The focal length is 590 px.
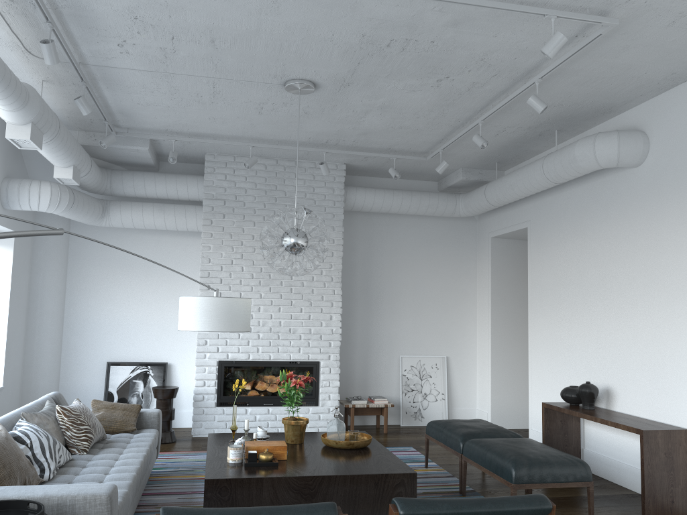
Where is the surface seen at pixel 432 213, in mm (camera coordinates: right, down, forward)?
(1136, -562, 7606)

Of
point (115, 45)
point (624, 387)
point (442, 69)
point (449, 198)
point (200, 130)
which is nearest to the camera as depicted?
point (115, 45)

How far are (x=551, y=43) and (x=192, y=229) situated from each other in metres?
4.71

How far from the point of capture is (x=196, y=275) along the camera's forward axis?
24.0 feet

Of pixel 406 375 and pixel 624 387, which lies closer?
pixel 624 387

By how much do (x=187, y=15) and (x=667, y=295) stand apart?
13.3 feet

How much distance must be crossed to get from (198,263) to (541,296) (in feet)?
13.2

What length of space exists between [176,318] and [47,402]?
2.87 meters

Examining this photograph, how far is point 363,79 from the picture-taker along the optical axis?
4660mm

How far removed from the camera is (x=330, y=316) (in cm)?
701

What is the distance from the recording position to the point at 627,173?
516 centimetres

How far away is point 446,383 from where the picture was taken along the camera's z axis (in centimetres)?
778

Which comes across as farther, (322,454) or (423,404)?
(423,404)

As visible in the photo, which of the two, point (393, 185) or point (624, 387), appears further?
point (393, 185)

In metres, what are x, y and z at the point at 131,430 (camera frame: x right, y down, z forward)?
(-1.70, 1.38, 4.75)

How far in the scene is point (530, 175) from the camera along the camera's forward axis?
233 inches

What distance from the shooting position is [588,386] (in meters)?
5.18

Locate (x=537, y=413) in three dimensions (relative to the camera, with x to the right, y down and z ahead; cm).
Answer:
(209, 169, 643)

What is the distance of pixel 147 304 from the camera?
23.5 feet

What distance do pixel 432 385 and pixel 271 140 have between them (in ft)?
12.3

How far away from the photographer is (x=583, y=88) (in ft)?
15.5

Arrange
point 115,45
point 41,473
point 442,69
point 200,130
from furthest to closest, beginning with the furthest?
point 200,130 → point 442,69 → point 115,45 → point 41,473

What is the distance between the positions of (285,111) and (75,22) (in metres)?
2.00
